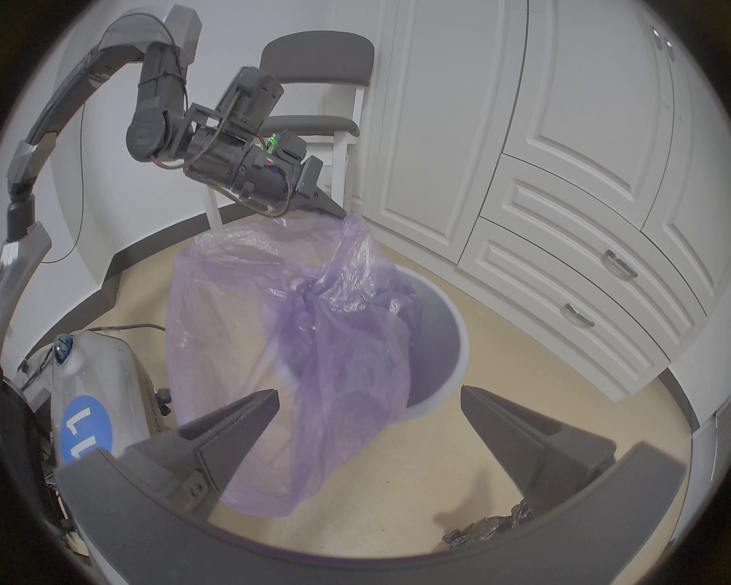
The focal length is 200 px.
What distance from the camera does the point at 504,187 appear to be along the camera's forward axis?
407 millimetres

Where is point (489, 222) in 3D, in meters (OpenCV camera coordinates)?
(0.348, -0.198, 0.481)

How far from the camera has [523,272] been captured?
18.38 inches

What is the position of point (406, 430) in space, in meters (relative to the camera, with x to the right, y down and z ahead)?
(0.080, 0.265, 0.332)

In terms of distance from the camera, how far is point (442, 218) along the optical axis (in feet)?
1.899

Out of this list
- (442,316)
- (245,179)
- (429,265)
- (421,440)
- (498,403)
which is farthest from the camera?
(429,265)

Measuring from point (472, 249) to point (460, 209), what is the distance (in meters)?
0.127

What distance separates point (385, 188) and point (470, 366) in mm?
642

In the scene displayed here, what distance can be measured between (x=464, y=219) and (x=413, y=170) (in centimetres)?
22.9

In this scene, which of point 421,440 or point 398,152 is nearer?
point 421,440

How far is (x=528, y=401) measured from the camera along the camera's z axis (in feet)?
1.217

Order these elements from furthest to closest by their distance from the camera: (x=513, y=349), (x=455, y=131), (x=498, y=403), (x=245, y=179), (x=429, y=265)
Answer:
(x=429, y=265), (x=513, y=349), (x=455, y=131), (x=245, y=179), (x=498, y=403)

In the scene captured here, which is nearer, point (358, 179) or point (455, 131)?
point (455, 131)

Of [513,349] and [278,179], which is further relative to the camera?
[513,349]

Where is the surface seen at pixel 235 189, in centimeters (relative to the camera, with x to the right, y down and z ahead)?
(-13.7, -10.9, 17.0)

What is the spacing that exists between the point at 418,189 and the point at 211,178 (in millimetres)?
591

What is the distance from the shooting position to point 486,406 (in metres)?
0.068

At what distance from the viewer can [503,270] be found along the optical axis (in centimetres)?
50.8

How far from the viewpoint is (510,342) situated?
50.6cm

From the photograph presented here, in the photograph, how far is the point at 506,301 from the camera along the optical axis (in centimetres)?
54.6

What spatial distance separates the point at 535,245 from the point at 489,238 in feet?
0.428

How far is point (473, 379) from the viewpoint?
0.420 metres

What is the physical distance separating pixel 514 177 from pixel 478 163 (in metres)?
0.102
